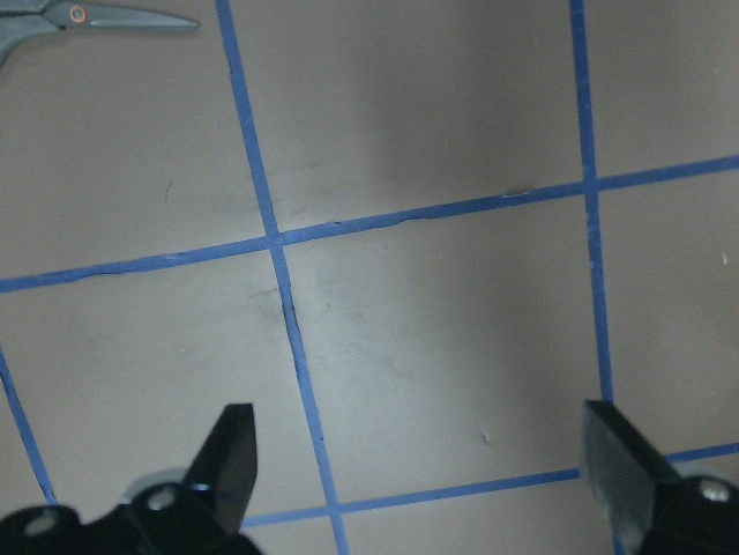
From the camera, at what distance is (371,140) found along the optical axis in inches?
15.48

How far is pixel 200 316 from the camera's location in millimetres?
426

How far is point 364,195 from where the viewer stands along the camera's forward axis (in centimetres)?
40.3

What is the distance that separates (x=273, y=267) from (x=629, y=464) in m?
0.34

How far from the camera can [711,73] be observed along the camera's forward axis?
15.05 inches

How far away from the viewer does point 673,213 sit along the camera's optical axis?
0.41m

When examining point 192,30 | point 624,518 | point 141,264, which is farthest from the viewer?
point 141,264

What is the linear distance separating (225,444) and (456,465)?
37.9 cm

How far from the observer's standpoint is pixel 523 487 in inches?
18.36

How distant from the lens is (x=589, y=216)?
1.338 ft

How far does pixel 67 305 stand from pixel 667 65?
0.48m

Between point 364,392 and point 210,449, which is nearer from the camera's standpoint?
point 210,449

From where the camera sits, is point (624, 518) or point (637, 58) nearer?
point (624, 518)

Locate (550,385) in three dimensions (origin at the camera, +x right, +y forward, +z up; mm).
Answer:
(140, 442, -89)

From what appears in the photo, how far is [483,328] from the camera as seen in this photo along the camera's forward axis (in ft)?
1.41

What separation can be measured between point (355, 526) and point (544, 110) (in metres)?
0.38

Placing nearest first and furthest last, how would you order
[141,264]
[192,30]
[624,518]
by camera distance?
[624,518], [192,30], [141,264]

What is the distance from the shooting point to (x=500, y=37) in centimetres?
37.7

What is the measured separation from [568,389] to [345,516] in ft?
0.72

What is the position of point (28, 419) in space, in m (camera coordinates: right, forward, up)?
(-0.291, 0.447, -0.119)

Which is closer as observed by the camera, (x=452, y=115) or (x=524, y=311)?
(x=452, y=115)

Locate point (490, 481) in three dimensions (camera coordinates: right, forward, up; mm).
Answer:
(95, 465, -177)

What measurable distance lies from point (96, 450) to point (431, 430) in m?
0.28
